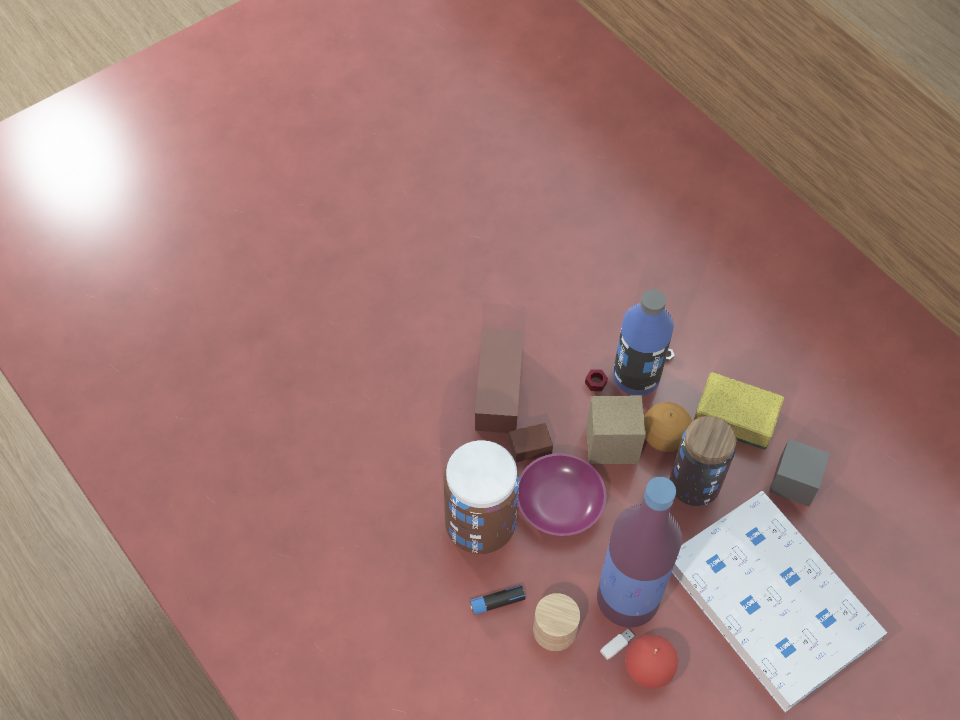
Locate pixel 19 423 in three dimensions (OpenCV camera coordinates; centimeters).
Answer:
(-88.6, 12.2, 245.5)

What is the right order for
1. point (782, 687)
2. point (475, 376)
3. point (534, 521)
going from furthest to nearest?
1. point (475, 376)
2. point (534, 521)
3. point (782, 687)

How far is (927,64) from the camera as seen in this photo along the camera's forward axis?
296.7 centimetres

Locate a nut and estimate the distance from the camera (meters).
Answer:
(596, 375), 1.696 meters

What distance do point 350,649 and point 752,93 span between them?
3.137 ft

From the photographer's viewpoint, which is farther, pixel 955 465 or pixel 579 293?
pixel 579 293

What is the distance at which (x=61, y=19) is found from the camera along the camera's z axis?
301.4 cm

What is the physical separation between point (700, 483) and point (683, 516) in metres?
0.072

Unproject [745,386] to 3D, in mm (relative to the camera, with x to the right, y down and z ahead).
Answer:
(344, 34, 1652)

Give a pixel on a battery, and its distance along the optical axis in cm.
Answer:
(497, 599), 152.0 cm

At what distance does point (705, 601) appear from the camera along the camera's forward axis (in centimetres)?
151.1

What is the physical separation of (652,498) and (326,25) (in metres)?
1.092

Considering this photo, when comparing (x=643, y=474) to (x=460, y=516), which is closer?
(x=460, y=516)

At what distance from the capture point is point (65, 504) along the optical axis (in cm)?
236.8

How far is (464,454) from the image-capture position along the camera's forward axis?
1.476 meters

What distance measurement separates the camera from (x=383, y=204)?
1.848 metres

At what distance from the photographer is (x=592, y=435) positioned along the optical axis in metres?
1.582

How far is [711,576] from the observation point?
152.6 centimetres

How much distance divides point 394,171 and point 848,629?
90.1cm
